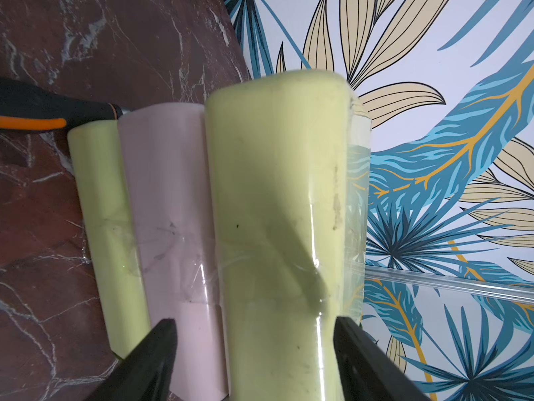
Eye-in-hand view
- remaining stroke from the jaw tips to the black-and-orange handle: 9.4 centimeters
- Own-frame vertical TCP shift toward the black-and-orange handle: up
- lateral correction for the black-and-orange handle: left
